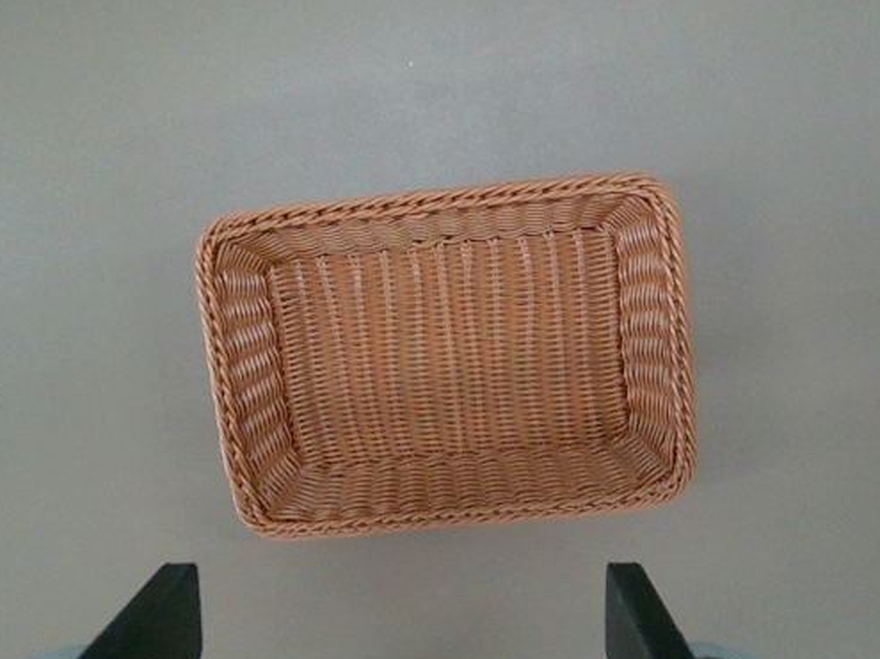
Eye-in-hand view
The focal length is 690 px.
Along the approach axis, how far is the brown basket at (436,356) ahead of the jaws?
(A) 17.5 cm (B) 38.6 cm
B
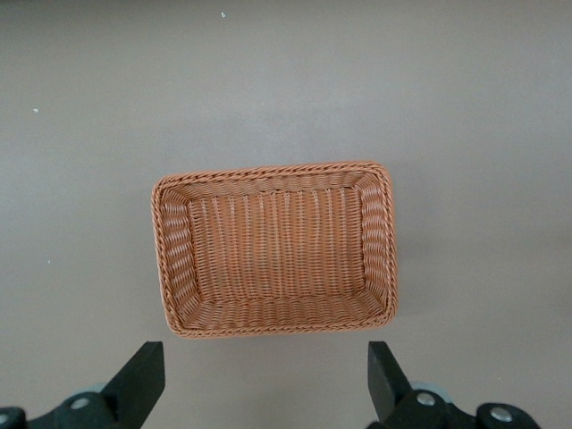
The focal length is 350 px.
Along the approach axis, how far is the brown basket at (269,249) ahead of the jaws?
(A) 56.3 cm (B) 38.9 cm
B
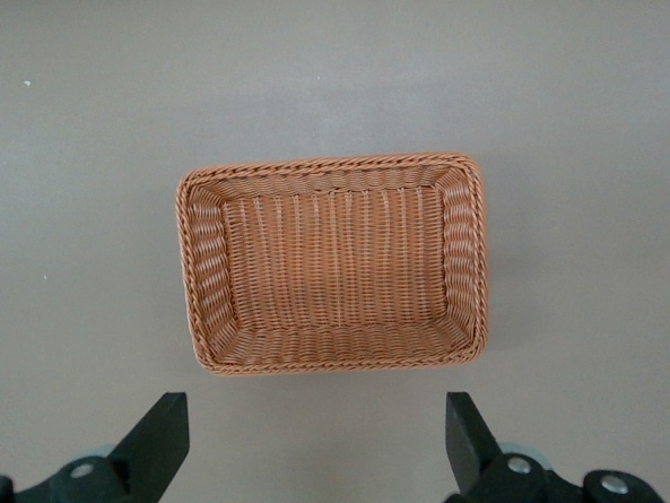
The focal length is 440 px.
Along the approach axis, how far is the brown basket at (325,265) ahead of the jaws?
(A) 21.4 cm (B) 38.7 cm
B
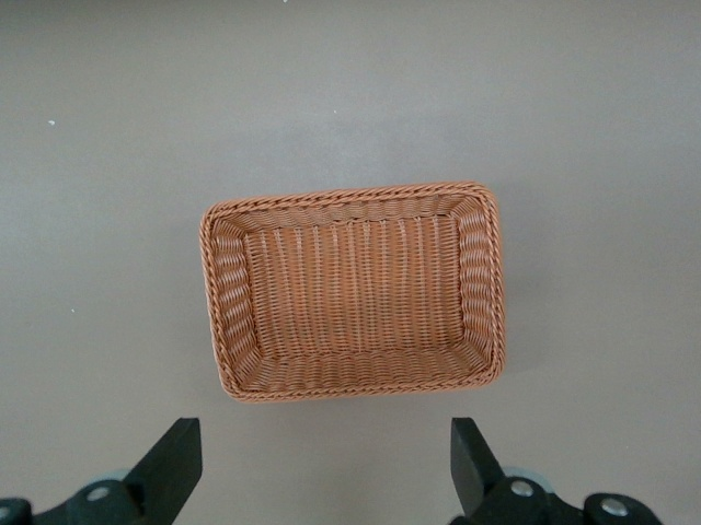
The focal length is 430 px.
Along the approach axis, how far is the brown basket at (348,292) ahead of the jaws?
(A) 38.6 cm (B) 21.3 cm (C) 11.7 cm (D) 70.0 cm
A
